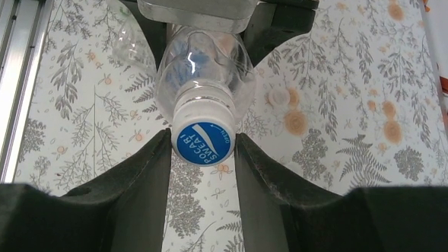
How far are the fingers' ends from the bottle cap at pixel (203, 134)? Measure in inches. About 0.6 inches.
